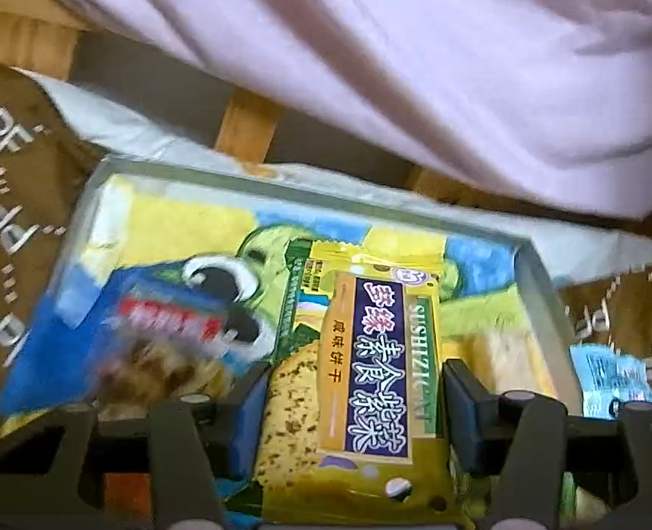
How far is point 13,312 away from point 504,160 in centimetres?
39.9

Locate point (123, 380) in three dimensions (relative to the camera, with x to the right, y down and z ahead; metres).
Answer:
(-0.100, 0.057, 0.254)

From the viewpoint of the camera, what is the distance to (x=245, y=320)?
347 millimetres

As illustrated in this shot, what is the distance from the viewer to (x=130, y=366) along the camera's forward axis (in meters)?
0.26

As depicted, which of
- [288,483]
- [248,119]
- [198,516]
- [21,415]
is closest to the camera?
[198,516]

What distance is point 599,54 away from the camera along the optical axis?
0.47 m

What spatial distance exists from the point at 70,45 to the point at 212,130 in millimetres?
148

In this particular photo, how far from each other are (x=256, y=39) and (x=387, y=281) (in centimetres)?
27.9

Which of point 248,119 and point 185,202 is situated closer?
point 185,202

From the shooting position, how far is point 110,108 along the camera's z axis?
408mm

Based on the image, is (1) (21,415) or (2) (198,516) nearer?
(2) (198,516)

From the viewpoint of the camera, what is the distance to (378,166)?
51.3cm

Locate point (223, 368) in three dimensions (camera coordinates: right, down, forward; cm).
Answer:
(-5.7, 5.8, 30.1)

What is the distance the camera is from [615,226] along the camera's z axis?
1.735 ft

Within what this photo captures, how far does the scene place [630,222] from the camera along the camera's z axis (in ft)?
1.75

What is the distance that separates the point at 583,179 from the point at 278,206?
300 millimetres

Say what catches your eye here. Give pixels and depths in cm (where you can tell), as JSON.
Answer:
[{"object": "yellow biscuit packet", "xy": [353, 379], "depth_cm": 14.2}, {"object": "clear tray", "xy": [546, 288]}]

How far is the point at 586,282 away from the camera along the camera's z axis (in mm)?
452
